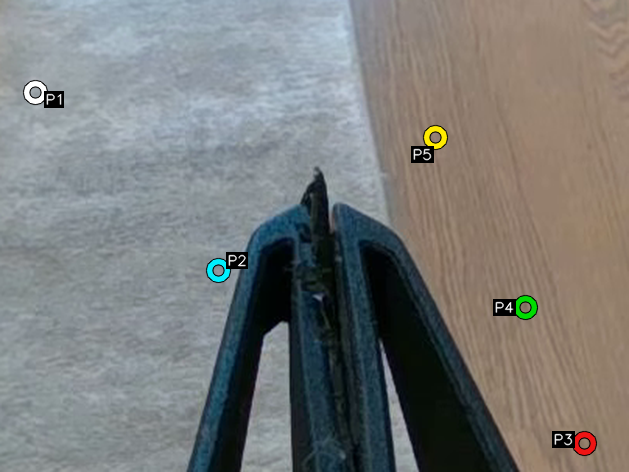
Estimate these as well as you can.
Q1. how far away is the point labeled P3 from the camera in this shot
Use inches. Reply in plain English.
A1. That's 33.1 inches.

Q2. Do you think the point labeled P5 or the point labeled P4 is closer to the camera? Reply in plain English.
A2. The point labeled P4 is nearer.

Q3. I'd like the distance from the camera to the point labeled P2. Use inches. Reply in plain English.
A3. It's 35.8 inches away.

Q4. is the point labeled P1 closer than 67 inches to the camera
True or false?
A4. true

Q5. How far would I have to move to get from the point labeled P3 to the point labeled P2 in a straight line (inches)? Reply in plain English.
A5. Looks like 13.6 inches.

